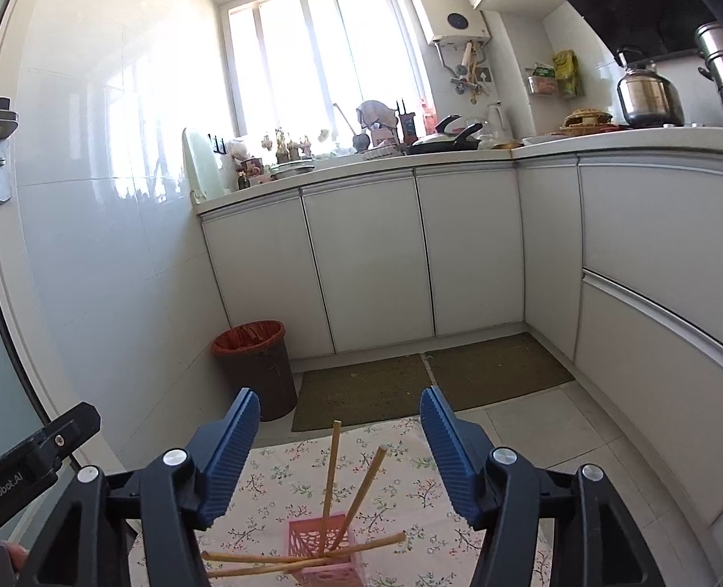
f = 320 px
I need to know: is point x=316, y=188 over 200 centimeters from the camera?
nope
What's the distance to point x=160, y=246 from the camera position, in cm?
about 82 centimeters
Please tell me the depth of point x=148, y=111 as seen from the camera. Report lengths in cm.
about 75 centimeters
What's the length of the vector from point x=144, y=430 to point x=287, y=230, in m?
about 0.80 meters
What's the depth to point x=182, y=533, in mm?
about 47 millimeters
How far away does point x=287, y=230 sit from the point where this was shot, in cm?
about 111 centimeters
